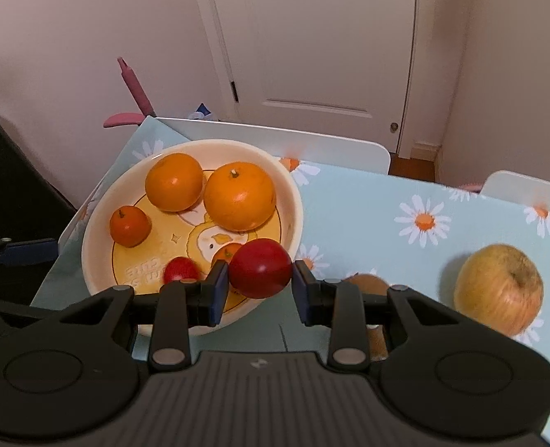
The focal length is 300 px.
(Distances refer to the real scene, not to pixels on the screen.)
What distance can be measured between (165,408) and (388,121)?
1365mm

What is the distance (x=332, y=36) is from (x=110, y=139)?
34.13 inches

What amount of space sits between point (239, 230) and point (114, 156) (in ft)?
2.586

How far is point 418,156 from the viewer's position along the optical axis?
1.310 m

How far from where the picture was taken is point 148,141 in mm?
321

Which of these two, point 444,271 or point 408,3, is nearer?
point 444,271

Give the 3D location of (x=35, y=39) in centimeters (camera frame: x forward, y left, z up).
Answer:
(45.7, 56.3, 42.1)

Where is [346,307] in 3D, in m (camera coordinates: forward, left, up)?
(0.083, -0.020, -0.024)

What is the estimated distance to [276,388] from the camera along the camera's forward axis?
5.1 centimetres

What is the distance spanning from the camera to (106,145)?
80.9 centimetres

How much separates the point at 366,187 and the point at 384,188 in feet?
0.061

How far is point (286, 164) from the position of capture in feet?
1.047

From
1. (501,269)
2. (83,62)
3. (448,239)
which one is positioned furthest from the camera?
(83,62)

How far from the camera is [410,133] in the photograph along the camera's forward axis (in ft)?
4.042

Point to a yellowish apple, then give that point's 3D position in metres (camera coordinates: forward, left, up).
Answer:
(499, 290), at (0.159, -0.147, -0.047)

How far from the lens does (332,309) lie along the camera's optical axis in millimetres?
100

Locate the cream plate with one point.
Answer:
[295, 205]

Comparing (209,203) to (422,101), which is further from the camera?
(422,101)

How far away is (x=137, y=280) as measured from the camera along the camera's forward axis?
25.6cm

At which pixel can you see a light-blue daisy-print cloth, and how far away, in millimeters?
[398,271], 243 millimeters

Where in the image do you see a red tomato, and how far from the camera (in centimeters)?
(260, 268), 13.7 centimeters
